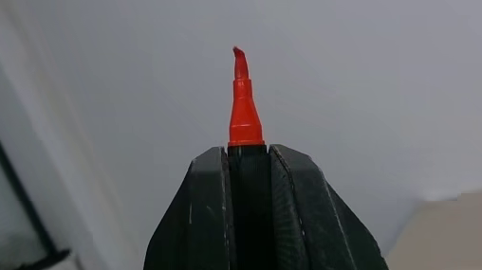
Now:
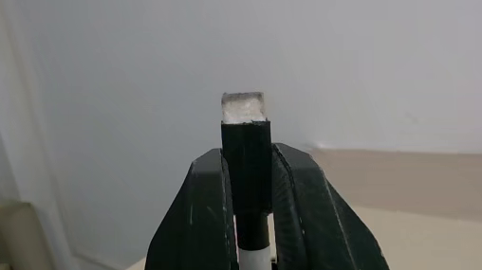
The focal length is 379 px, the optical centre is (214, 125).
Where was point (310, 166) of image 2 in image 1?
on the gripper
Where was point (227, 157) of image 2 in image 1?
on the gripper
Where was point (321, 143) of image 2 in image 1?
[431, 195]
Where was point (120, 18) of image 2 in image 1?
[187, 127]
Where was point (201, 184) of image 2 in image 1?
on the gripper
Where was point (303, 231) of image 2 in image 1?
on the gripper
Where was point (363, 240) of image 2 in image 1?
on the gripper
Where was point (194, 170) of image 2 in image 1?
on the gripper
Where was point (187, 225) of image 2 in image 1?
on the gripper
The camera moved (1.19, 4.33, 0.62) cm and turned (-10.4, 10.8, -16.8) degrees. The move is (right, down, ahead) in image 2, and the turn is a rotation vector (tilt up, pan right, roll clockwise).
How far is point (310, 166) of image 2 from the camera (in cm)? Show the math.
Same point in image 1: it moves with the camera, so can't triangulate
Depth ≈ 8.4 cm
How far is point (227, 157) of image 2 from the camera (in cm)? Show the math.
Same point in image 1: it moves with the camera, so can't triangulate
Depth ≈ 9.4 cm
